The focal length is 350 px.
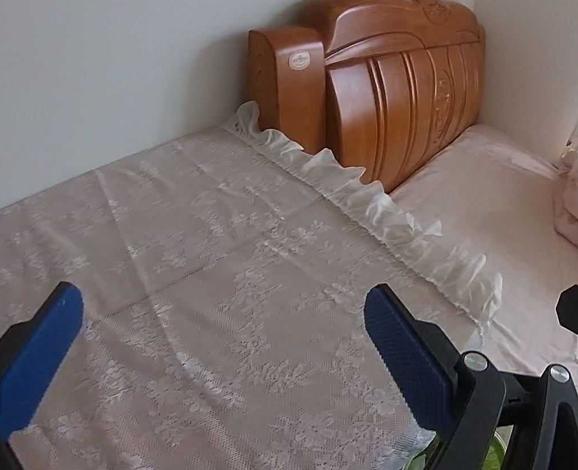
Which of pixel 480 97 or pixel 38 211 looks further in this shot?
pixel 480 97

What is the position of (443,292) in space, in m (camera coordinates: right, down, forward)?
(0.205, 0.078, 0.425)

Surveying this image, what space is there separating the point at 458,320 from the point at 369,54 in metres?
0.629

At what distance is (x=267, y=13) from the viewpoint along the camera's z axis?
0.599 metres

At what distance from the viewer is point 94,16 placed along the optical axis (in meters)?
0.387

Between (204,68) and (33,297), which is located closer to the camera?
(33,297)

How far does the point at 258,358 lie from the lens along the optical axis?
34.2cm

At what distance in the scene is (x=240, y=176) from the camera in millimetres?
550

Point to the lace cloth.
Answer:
(207, 325)

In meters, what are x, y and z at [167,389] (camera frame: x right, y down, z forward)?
(-0.110, 0.153, 0.301)

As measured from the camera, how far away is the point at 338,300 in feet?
1.333

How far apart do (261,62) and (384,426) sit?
1.918 feet

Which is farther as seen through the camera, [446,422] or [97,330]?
[97,330]

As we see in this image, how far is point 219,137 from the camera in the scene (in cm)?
63.7

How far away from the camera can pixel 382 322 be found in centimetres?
10.9

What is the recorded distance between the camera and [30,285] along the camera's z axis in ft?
1.131

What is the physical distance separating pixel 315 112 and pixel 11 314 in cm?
63.7

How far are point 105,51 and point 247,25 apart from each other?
28.4 centimetres
